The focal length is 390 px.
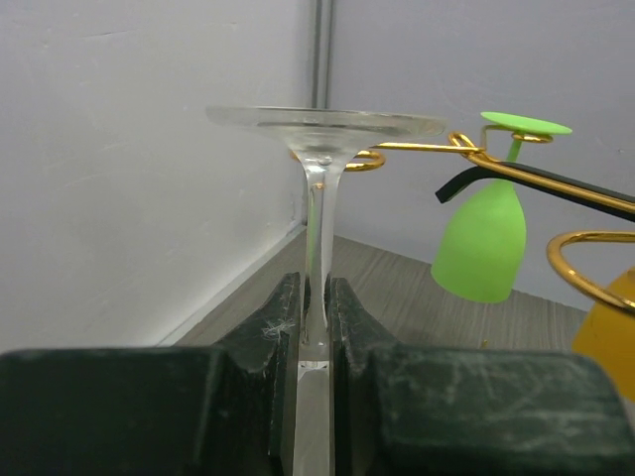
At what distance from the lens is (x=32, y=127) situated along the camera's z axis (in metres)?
0.29

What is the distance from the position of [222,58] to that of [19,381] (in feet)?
1.55

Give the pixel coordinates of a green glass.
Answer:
[481, 243]

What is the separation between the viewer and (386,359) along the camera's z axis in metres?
0.04

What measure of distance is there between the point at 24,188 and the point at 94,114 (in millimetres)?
83

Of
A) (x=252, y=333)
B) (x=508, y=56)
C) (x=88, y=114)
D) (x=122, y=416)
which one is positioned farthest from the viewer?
(x=508, y=56)

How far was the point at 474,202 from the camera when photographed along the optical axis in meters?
0.37

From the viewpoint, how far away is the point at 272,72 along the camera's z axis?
536 mm

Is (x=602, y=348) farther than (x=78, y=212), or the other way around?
(x=78, y=212)

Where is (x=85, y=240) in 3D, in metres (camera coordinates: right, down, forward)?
(-0.212, 0.000, 0.352)

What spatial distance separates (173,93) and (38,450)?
42.1cm

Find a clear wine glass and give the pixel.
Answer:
(324, 128)

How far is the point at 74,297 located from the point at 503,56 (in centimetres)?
58.6

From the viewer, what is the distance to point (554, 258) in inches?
4.85

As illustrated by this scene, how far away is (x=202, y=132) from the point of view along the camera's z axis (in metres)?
0.45

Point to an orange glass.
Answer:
[610,332]

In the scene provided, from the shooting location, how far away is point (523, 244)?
0.36 metres

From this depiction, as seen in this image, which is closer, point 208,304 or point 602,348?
point 602,348

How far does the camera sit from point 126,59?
0.34 metres

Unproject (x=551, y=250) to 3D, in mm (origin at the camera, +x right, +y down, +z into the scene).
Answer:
(77, 3, 127)

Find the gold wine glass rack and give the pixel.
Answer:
(422,148)
